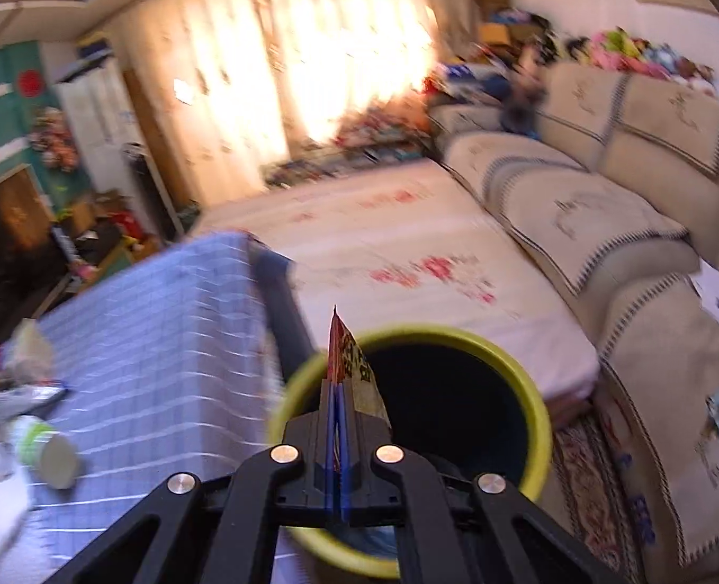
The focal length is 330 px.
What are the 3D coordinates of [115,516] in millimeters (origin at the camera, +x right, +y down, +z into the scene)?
(-180, 166, 146)

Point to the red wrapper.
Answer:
(356, 366)

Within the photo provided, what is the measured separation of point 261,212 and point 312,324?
1.258 metres

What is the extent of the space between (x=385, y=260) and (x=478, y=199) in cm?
62.7

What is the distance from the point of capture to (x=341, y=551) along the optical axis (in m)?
0.166

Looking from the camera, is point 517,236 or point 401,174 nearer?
point 517,236

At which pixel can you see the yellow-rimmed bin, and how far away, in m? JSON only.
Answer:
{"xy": [538, 403], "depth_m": 0.228}

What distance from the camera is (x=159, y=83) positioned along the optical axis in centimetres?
195.4

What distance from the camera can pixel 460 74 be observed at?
169.1cm

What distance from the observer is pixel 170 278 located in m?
0.376

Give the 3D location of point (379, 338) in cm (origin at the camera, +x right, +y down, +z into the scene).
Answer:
(2.0, 4.6, 31.8)

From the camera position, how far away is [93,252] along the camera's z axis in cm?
153.6

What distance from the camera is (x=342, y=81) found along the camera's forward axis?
2.210 meters

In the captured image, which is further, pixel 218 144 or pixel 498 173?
pixel 218 144

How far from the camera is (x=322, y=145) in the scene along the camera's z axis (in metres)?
2.452

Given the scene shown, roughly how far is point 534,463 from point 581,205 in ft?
3.107

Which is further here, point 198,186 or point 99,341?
point 198,186

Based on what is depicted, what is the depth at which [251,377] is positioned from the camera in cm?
30.9

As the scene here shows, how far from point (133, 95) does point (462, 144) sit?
254.8 cm
